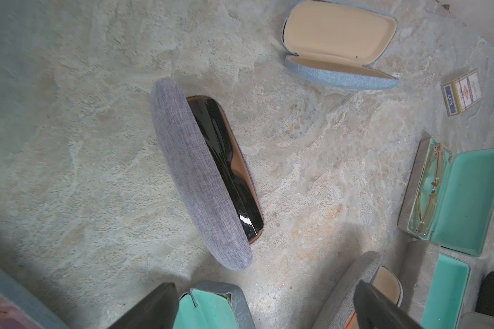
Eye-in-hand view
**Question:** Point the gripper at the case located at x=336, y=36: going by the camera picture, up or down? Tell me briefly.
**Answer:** That's a move up.

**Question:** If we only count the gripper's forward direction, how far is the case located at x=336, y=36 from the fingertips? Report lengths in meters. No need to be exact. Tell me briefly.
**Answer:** About 0.25 m along the axis.

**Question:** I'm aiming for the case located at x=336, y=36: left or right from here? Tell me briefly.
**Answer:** Right!

